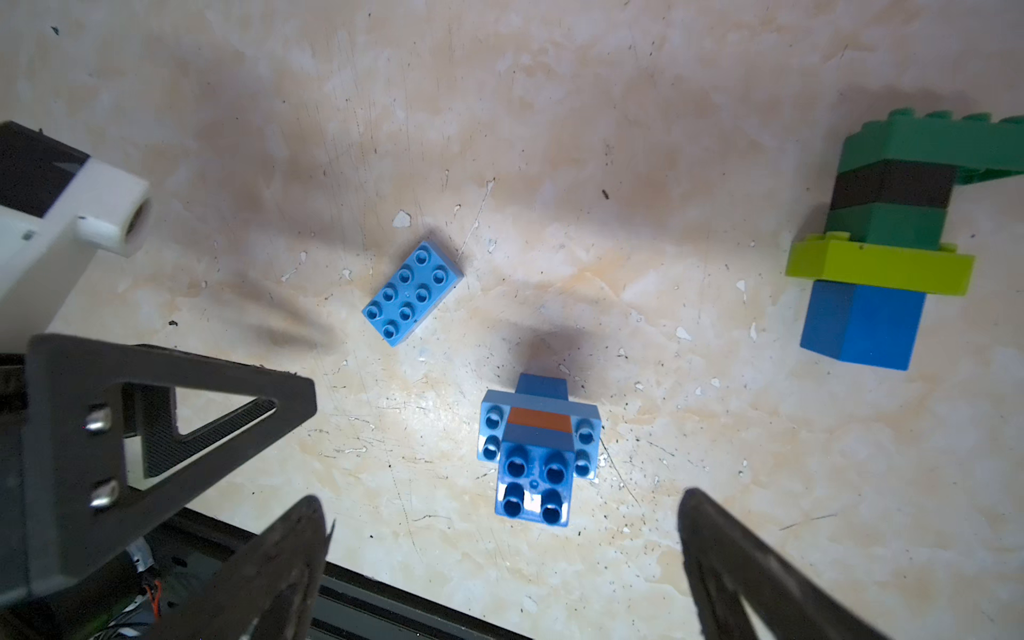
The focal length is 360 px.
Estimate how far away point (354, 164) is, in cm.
25.0
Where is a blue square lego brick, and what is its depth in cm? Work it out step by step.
Location: (428, 276)
Opposite edges: (377, 330), (446, 256)
Apparent span = sqrt((446 - 377)^2 + (330 - 256)^2) = 101 px
Actual span: about 6.6 cm
Distance from the camera = focal length * actual span / apparent span = 360 * 6.6 / 101 = 23.5 cm
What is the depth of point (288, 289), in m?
0.268
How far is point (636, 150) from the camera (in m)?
0.222
